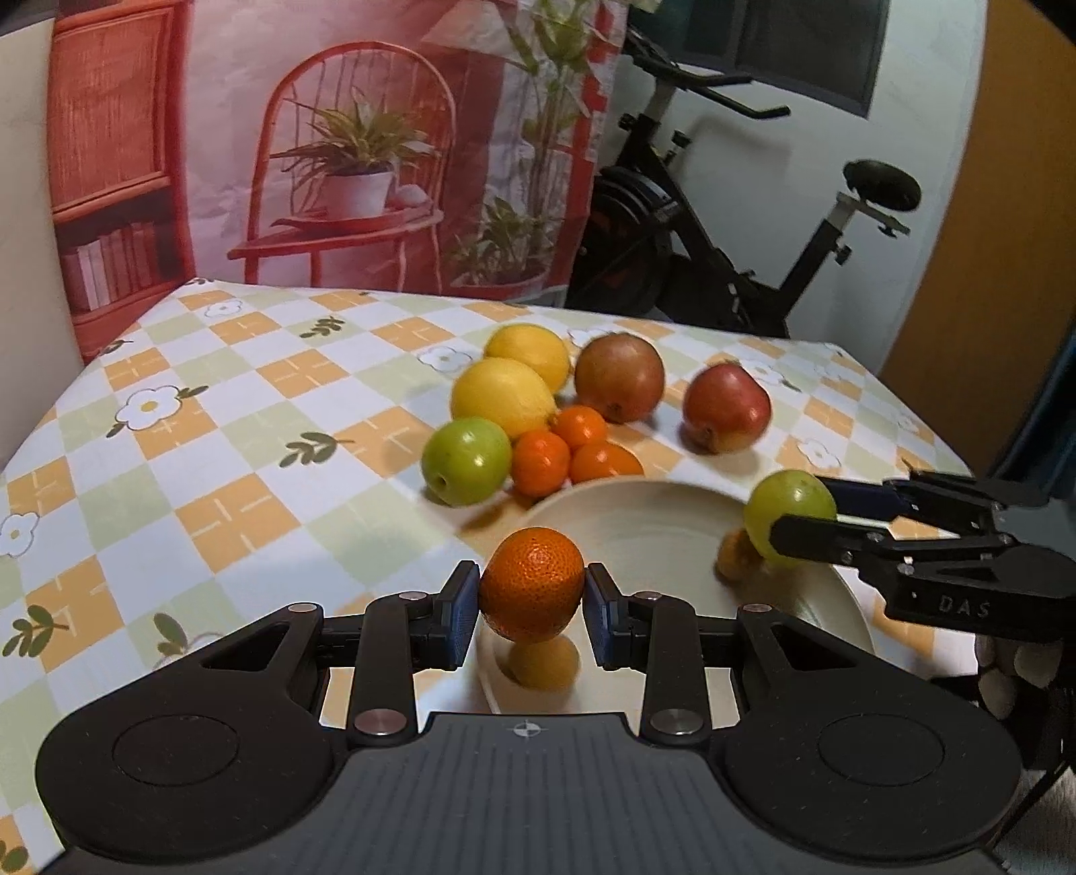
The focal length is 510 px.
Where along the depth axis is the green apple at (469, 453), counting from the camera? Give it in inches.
9.9 in

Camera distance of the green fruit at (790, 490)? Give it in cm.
21.0 cm

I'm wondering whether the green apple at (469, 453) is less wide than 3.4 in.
yes

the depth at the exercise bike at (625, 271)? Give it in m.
1.383 m

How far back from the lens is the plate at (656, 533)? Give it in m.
0.269 m

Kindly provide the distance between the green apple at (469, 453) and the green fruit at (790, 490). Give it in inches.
6.2 in

